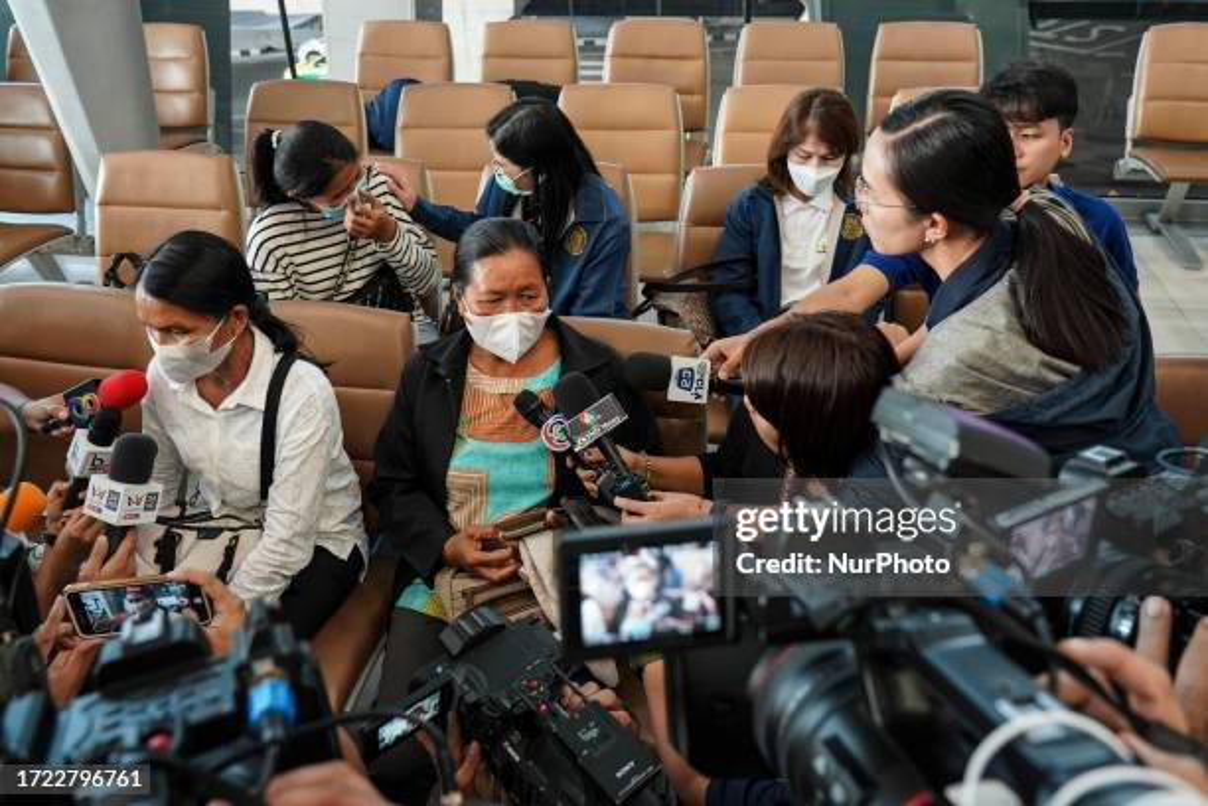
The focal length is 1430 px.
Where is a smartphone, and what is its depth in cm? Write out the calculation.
Position in the image: (129, 603)
Edge pixels: (68, 609), (208, 597)
Apparent size = sqrt((208 - 68)^2 + (609 - 597)^2) = 141 px
Real size ≈ 17.6 cm
Distance = focal length * real size / apparent size = 1430 * 17.6 / 141 = 178.5 cm
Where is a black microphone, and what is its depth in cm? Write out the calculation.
Position in the image: (616, 467)
Edge pixels: (565, 376), (642, 500)
Apparent size = sqrt((642 - 565)^2 + (500 - 376)^2) = 146 px
Real size ≈ 19.2 cm
Distance = focal length * real size / apparent size = 1430 * 19.2 / 146 = 188.1 cm
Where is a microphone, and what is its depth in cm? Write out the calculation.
Position in the image: (101, 431)
Edge pixels: (64, 508), (133, 370)
Apparent size = sqrt((133 - 64)^2 + (508 - 370)^2) = 154 px
Real size ≈ 20.1 cm
Distance = focal length * real size / apparent size = 1430 * 20.1 / 154 = 186.6 cm
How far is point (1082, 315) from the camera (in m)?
1.70
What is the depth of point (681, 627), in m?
1.35
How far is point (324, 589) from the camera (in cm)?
201.7
